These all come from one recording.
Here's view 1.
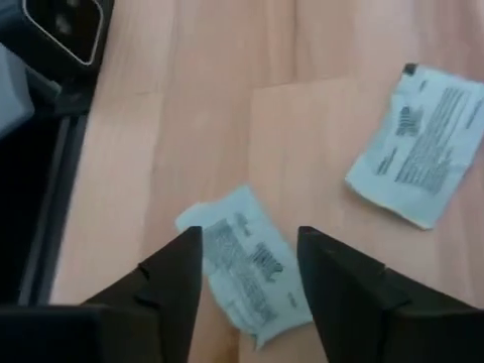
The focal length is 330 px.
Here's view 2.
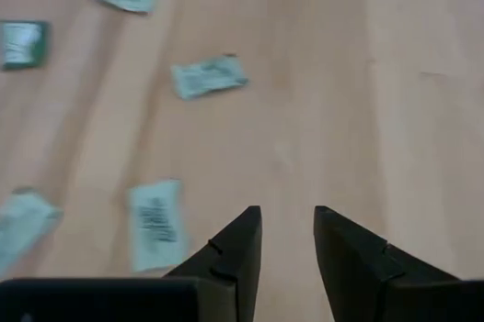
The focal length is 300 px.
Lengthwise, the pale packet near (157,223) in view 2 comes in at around 6.0 centimetres.
